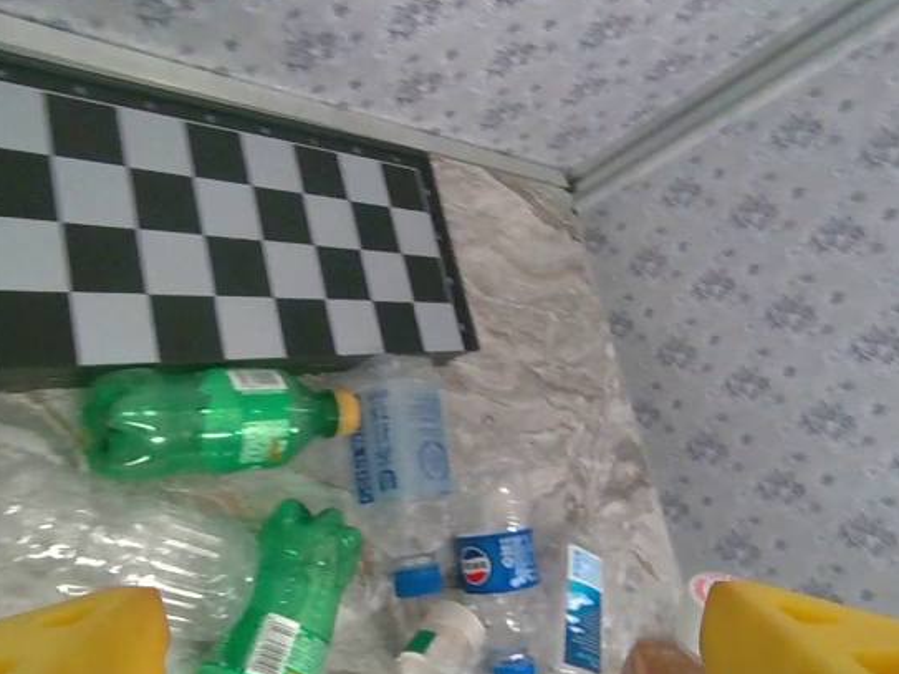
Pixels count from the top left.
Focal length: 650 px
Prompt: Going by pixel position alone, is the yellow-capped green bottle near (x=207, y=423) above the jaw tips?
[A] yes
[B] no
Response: A

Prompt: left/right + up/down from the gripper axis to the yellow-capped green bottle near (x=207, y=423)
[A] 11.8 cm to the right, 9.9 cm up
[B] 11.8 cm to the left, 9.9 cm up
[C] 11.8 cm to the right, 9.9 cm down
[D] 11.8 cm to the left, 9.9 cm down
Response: D

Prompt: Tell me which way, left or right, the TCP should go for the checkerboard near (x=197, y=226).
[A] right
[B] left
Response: B

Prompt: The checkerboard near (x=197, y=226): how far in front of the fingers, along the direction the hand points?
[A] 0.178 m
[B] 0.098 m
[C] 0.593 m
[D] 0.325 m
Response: D

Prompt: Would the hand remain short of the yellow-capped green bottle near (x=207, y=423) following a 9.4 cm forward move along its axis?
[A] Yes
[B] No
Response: A

